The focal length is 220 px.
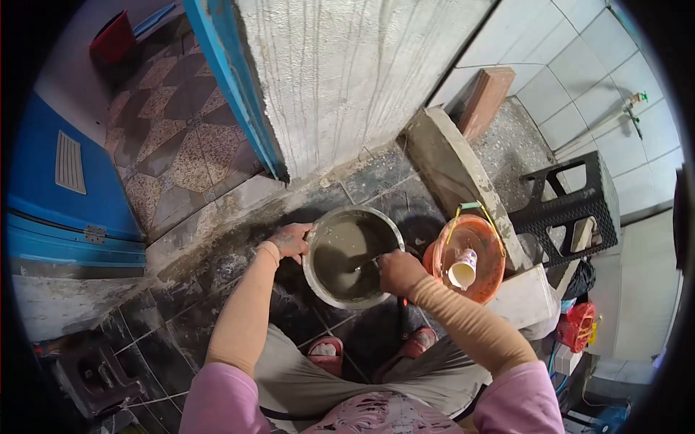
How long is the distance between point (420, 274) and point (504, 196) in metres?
0.709

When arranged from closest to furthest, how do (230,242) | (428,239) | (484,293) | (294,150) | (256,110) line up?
1. (256,110)
2. (294,150)
3. (484,293)
4. (230,242)
5. (428,239)

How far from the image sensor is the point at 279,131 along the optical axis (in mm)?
391

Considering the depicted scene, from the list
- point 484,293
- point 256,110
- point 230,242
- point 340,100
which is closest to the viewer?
point 256,110

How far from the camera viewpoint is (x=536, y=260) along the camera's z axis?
0.762 m

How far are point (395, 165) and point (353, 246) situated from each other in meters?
0.372

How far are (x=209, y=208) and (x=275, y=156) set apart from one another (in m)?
0.317

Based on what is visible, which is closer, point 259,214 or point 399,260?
point 399,260

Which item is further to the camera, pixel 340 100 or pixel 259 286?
pixel 340 100

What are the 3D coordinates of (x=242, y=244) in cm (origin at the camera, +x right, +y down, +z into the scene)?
(-36.1, 8.5, 69.3)

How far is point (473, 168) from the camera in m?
0.634

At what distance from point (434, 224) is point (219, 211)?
0.766 metres

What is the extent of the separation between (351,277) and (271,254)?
296mm

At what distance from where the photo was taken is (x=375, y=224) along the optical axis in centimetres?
59.4

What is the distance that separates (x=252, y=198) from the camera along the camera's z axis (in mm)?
667

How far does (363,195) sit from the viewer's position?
0.795 meters

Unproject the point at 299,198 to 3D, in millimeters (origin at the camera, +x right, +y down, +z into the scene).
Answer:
(-168, -72, 747)

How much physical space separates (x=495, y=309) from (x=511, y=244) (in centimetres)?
24.8

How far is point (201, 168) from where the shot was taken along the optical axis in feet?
2.258

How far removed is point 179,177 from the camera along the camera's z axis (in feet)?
2.182

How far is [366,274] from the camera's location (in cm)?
63.8

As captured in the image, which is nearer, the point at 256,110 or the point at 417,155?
the point at 256,110

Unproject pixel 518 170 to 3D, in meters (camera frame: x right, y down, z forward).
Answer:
(0.829, -0.239, 0.842)
